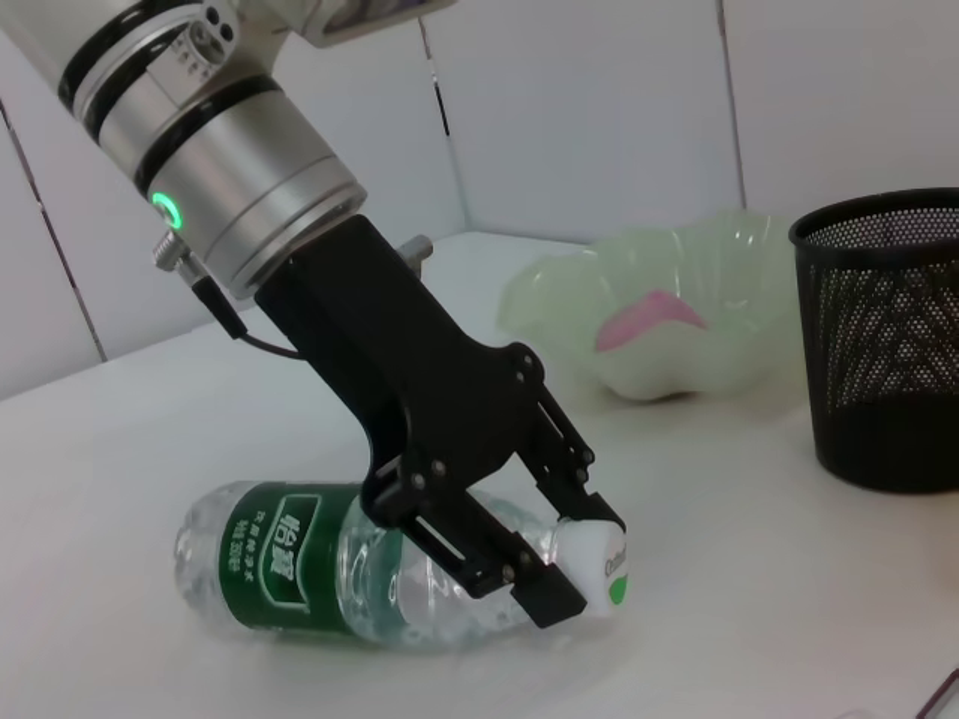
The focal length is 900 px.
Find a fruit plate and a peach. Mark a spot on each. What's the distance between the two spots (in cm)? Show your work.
Fruit plate: pixel (660, 375), depth ≈ 47.0 cm
Peach: pixel (654, 316), depth ≈ 47.8 cm
Gap across the image ≈ 3.1 cm
Depth gap = 47.8 − 47.0 = 0.8 cm
Distance = √(gap across the image² + depth gap²) = √(3.1² + 0.8²) = 3.2 cm
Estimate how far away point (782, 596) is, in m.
0.325
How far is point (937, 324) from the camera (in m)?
0.338
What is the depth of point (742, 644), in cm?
30.7
